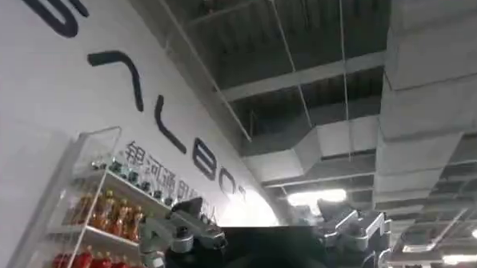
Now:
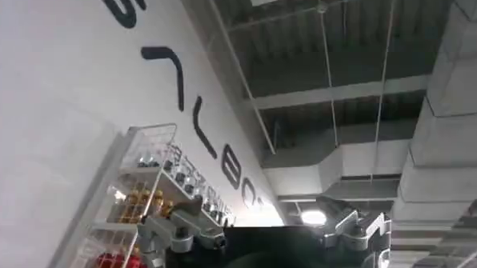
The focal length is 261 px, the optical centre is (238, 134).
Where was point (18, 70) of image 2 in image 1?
out of view
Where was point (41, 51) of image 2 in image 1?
out of view
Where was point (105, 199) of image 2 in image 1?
[58, 204]
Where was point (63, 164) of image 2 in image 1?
[6, 172]
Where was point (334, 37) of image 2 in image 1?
[296, 21]
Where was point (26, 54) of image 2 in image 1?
out of view
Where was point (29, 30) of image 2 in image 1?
out of view
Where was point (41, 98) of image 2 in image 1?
out of view
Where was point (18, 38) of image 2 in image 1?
out of view
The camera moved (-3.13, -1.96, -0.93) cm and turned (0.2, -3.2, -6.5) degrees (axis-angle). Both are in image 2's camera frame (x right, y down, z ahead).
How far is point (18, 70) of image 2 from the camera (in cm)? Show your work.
In image 1: out of view, so can't triangulate
Depth by eye ≈ 24.9 cm
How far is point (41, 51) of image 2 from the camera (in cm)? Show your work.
In image 1: out of view, so can't triangulate
Depth by eye ≈ 27.1 cm
